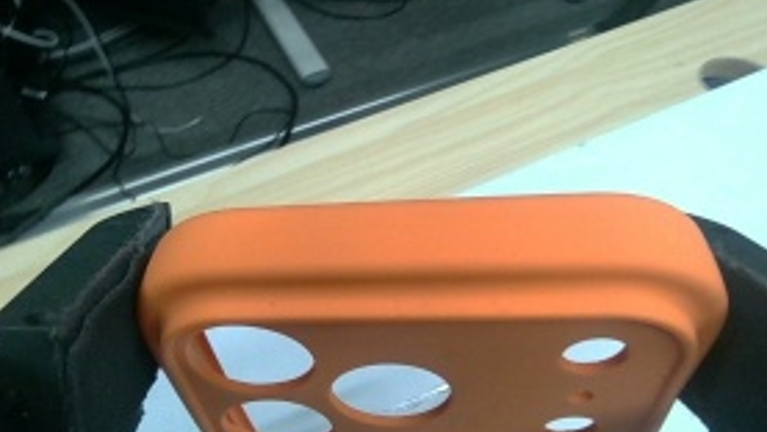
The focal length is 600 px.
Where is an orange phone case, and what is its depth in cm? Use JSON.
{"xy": [544, 297], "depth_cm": 6.8}
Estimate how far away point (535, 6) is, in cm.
157.2
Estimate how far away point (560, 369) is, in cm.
7.6
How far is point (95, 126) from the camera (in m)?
1.373
